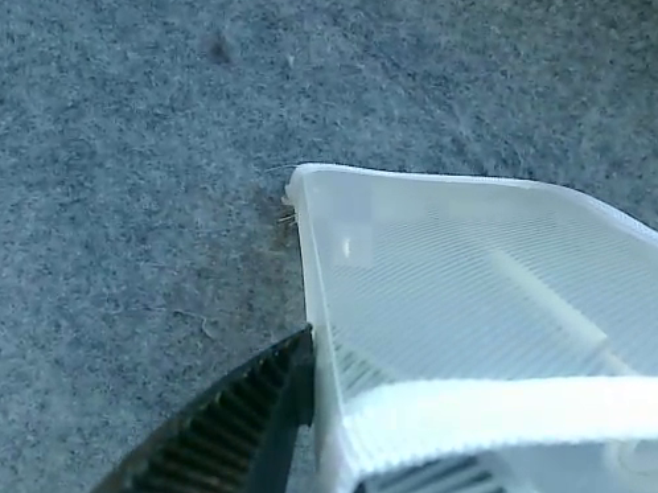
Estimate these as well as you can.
A straight line from pixel column 609, row 123 to the grey carpet near column 81, row 143 would be 0.250 m long.
Measured from the camera, pixel column 169, row 353 is 0.274 m away.
The grey carpet near column 81, row 143 is at a depth of 0.283 m.
The picture puts pixel column 217, row 42 at a depth of 0.288 m.
The estimated depth of pixel column 290, row 168 from the camera is 0.283 m.
The picture puts pixel column 69, row 23 at a depth of 0.288 m.
Pixel column 60, row 163 lies at roughly 0.281 m from the camera.
Looking through the camera, pixel column 126, row 255 is about 0.278 m away.
